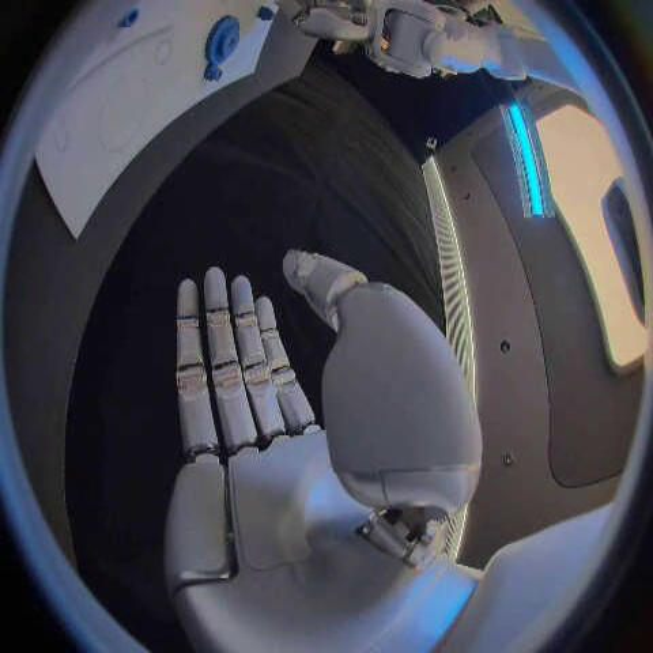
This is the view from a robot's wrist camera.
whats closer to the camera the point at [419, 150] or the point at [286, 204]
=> point at [286, 204]
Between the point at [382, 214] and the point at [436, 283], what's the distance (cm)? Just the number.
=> 65.4
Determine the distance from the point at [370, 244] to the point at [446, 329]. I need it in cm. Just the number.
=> 77.9
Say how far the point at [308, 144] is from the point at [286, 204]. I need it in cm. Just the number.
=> 43.4
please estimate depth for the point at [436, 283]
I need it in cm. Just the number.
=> 131.1
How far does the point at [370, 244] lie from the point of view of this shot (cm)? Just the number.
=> 94.2
